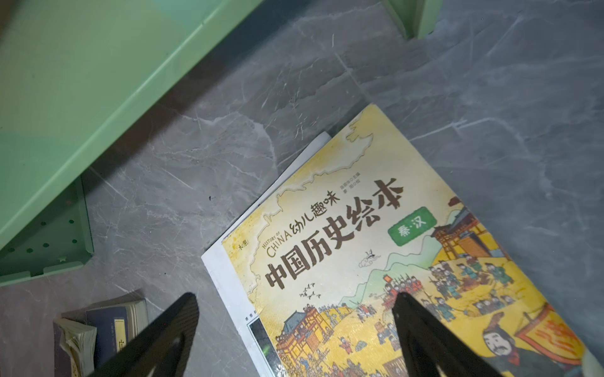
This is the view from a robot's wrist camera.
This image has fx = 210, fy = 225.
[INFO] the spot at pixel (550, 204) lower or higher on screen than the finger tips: Higher.
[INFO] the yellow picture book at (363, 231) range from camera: 0.176 metres.
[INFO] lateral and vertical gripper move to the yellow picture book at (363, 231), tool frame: Right 0.055 metres and down 0.023 metres.
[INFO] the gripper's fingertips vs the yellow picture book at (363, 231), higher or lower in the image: Lower.
